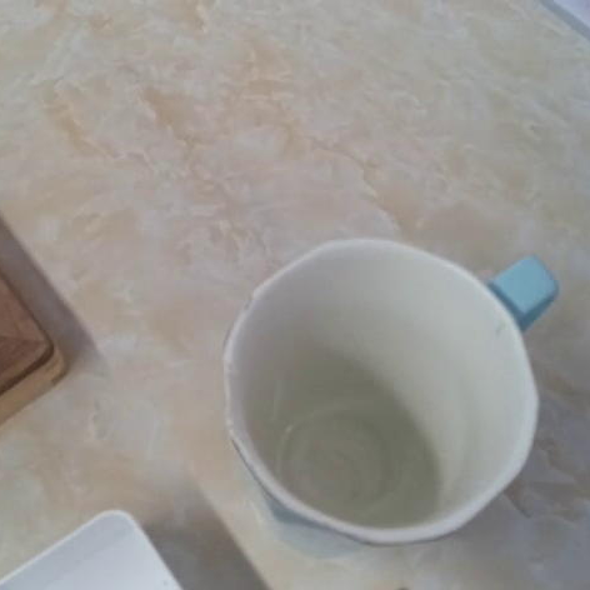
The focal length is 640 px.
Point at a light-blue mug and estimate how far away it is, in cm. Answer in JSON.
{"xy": [381, 400], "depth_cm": 24.1}
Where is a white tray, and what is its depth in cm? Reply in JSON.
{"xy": [106, 561], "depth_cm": 24.2}
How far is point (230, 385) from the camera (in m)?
0.160
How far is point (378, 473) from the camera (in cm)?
24.6
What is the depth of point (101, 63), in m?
0.375
